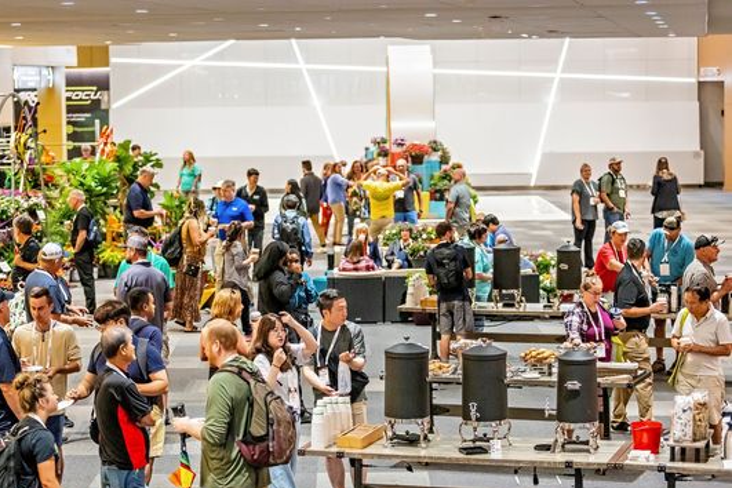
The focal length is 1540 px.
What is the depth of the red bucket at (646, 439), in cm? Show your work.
Edges: (651, 419), (651, 454)
Actual size ≈ 19.1 cm
Apparent size = 454 - 419 = 35 px
Distance from the camera = focal length · actual size / apparent size = 1540 · 19.1 / 35 = 840.4 cm
